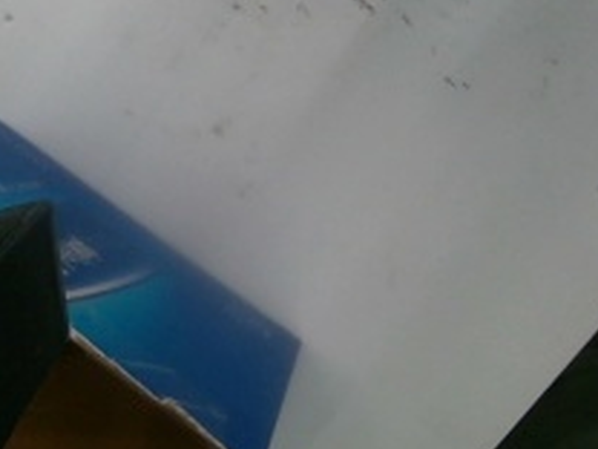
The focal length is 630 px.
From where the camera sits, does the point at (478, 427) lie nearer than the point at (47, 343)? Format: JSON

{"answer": false}

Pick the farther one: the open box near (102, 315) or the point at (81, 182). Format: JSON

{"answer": "point at (81, 182)"}

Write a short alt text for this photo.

A blue printed box sits at the lower left on a white surface with dark smudges.

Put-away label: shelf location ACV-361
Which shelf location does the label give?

Shelf location ACV-361

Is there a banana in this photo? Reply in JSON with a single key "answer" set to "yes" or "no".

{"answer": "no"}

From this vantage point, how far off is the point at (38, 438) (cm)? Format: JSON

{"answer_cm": 34.3}

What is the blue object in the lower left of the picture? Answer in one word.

Box

